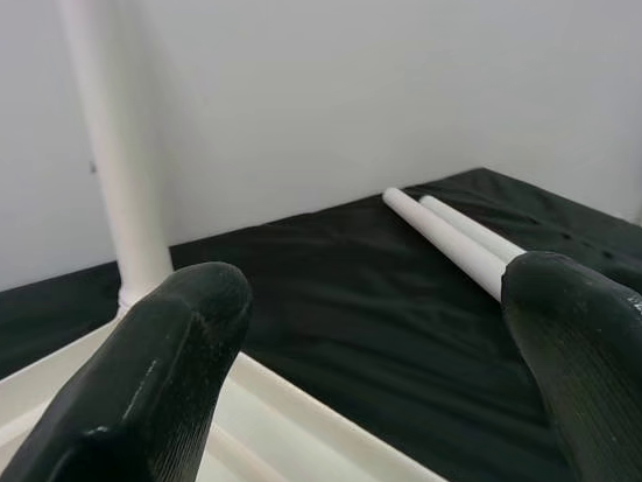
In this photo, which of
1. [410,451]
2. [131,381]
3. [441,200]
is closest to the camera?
[131,381]

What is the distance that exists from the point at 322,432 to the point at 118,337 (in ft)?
0.849

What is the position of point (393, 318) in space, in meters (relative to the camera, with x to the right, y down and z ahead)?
(0.067, 0.071, 0.426)

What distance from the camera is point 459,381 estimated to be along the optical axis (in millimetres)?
353

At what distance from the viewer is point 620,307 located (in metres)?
0.068

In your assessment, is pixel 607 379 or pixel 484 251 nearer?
pixel 607 379

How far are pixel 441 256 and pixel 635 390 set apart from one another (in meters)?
0.481

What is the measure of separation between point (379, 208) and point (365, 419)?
39.2 centimetres

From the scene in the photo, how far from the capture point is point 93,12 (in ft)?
0.966

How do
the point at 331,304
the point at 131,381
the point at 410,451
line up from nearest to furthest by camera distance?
the point at 131,381 < the point at 410,451 < the point at 331,304

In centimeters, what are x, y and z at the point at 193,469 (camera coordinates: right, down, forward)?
(-2.0, 3.5, 7.2)

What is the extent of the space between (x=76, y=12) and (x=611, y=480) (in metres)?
0.345

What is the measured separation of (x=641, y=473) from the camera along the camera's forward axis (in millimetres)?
58

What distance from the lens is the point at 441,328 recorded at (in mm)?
411

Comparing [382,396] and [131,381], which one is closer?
[131,381]

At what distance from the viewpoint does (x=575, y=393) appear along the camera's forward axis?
0.072m

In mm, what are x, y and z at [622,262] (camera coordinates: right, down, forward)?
(339, 24, 508)

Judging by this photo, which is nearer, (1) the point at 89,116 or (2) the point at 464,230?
(1) the point at 89,116

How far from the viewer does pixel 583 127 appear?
2.678ft

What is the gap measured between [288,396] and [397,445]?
0.079 m

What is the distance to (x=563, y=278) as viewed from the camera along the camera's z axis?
81 millimetres

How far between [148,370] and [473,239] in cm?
51.3

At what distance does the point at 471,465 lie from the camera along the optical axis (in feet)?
0.925
